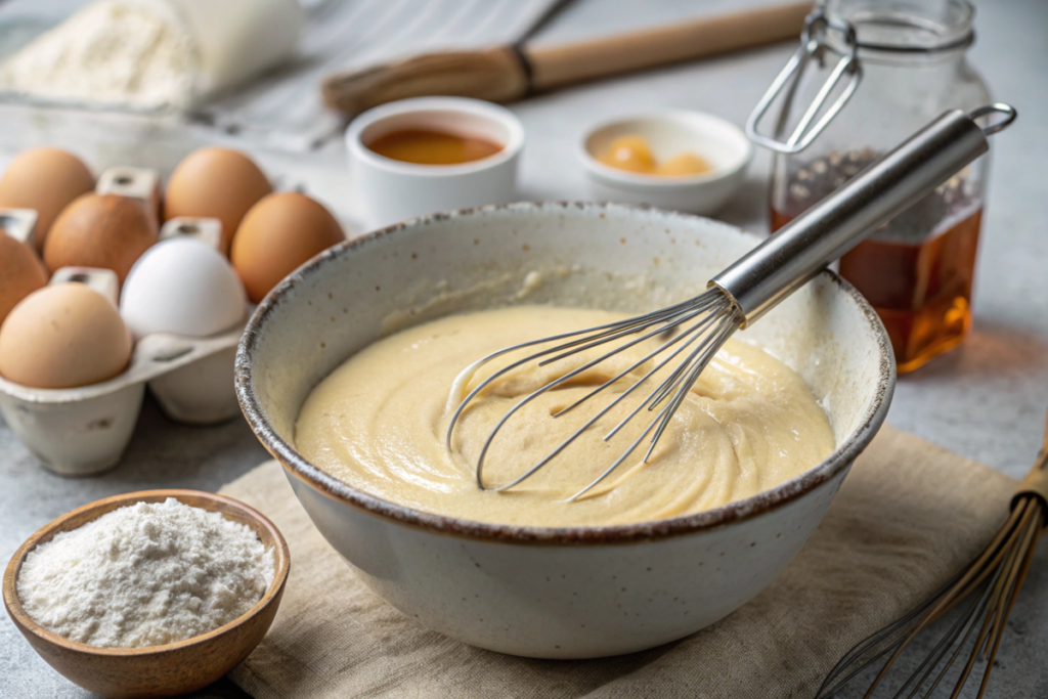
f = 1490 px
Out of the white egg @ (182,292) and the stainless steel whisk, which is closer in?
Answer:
the stainless steel whisk
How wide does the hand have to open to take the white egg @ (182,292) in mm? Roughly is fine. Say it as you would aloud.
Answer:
forty-seven millimetres
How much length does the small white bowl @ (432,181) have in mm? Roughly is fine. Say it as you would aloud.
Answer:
eighty-five millimetres
